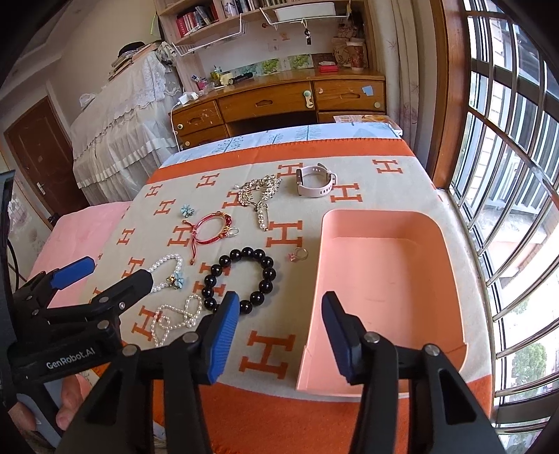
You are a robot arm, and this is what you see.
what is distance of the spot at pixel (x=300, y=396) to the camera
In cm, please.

15.2 cm

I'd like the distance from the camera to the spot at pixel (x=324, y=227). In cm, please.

21.1 cm

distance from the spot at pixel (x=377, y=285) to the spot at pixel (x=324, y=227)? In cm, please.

8.3 cm

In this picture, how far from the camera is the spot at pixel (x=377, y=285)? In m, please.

0.201 m

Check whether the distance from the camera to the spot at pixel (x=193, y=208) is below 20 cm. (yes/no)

No

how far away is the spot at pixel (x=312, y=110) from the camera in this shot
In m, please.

0.878 m

